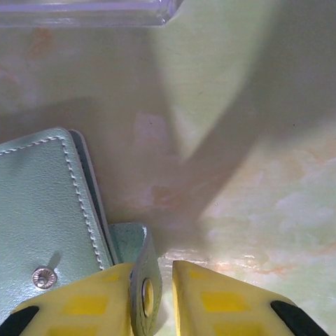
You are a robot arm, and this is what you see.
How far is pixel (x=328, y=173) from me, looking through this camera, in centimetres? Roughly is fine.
10 centimetres
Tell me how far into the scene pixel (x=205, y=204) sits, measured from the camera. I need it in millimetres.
109 millimetres
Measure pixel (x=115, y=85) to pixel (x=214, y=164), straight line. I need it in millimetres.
48 millimetres
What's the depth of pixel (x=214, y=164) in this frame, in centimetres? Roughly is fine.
11 centimetres
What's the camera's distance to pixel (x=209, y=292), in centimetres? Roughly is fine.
7 centimetres
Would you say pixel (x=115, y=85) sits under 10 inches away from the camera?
yep
